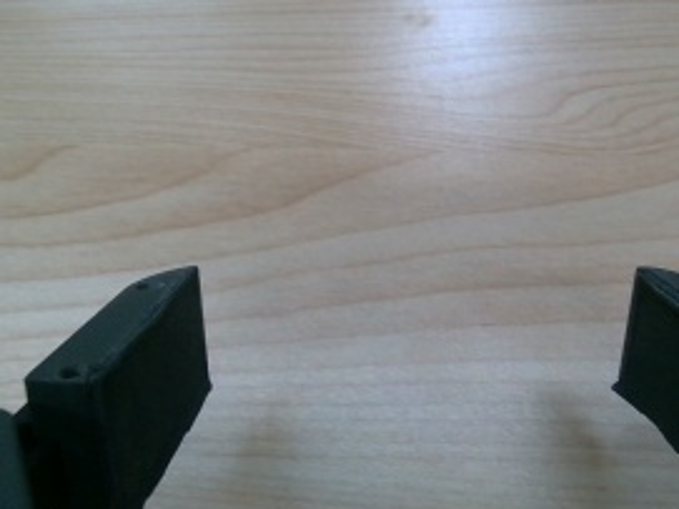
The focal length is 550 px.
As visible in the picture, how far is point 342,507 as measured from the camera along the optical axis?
0.11 m

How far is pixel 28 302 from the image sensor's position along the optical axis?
13.8 cm

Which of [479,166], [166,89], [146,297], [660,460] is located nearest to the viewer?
[146,297]

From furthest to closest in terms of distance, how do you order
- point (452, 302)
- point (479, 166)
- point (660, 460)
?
point (479, 166)
point (452, 302)
point (660, 460)

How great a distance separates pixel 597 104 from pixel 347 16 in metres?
0.09

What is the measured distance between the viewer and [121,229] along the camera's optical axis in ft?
0.49

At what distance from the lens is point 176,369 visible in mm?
83

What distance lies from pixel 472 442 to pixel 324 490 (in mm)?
32

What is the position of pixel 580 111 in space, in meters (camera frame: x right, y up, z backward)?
(0.071, 0.042, -0.157)

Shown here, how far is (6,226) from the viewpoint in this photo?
0.499 feet

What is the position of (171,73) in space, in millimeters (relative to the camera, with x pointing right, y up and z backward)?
(-54, 59, -182)

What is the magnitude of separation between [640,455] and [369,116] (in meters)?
0.11

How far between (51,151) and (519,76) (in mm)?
144

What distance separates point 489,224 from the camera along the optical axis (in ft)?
0.46

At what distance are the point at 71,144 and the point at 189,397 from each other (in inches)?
4.42

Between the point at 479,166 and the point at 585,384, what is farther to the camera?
the point at 479,166

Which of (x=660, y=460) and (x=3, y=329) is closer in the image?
(x=660, y=460)

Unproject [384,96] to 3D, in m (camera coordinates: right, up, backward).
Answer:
(0.014, 0.049, -0.168)

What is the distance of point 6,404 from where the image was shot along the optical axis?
0.12 metres

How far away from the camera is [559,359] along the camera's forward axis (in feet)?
0.39

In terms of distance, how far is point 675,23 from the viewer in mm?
175

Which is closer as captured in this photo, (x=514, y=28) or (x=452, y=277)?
(x=452, y=277)

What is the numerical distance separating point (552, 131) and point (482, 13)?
5.9 centimetres
